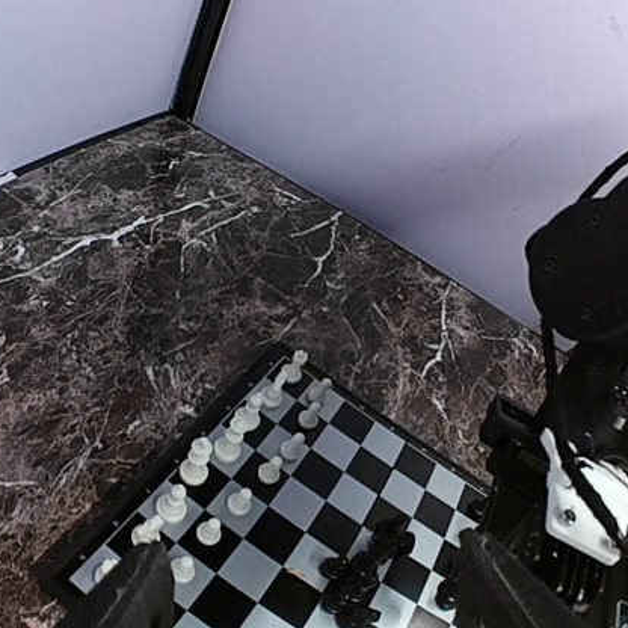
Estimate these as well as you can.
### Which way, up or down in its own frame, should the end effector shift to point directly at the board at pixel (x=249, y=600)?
down

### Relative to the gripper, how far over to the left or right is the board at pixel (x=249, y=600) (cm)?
3.6cm left

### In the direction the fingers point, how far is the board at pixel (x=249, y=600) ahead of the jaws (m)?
0.116m

